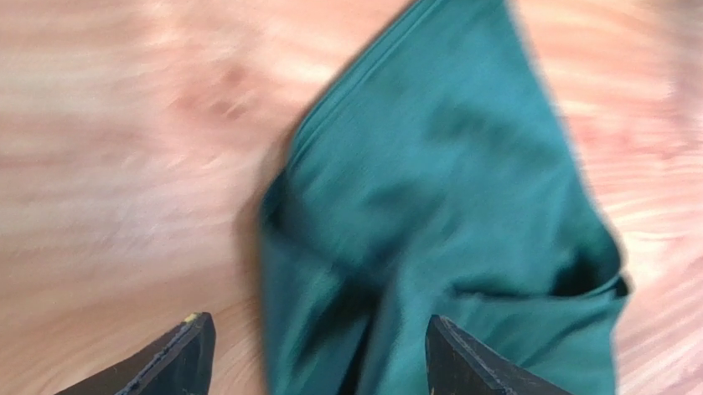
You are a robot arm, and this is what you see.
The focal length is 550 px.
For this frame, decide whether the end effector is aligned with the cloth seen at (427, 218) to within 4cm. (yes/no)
no
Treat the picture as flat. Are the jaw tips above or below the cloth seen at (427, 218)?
below
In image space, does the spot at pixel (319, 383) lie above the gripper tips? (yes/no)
no
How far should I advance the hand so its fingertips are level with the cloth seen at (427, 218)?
84mm
